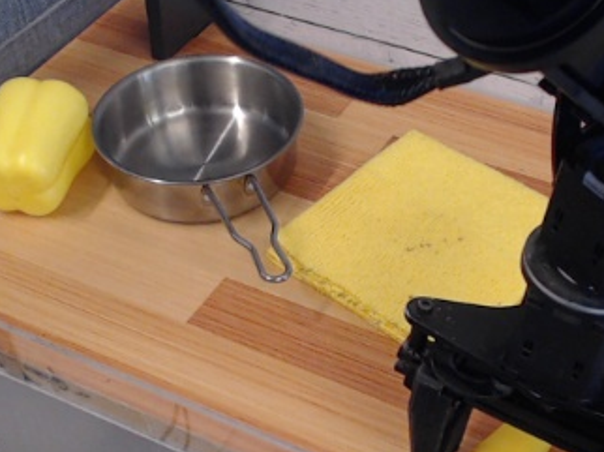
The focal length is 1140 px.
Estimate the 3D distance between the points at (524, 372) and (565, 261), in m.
0.046
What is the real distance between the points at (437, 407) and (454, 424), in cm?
1.9
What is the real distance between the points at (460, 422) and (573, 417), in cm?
4.6
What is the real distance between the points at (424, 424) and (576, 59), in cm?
17.6
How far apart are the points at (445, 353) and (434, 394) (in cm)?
1.4
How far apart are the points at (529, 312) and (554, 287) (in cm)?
1.9
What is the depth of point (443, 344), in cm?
37.4
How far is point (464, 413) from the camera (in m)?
0.398
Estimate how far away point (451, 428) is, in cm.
38.6
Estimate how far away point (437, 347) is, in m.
0.373
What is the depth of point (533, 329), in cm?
33.7
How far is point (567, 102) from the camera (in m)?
0.301
